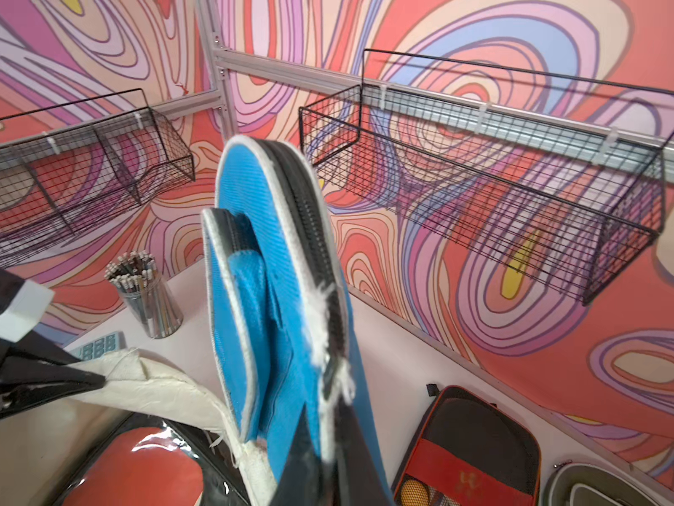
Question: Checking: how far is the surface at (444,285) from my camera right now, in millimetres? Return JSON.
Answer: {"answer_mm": 610}

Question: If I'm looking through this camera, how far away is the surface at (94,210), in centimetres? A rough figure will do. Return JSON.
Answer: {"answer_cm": 60}

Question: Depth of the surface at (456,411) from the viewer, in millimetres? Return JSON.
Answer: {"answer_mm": 524}

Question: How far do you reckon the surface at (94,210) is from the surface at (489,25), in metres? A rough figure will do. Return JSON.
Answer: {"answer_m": 0.79}

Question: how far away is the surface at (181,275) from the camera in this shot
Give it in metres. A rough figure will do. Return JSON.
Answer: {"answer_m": 0.77}

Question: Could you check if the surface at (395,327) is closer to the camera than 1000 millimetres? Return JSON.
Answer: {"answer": true}

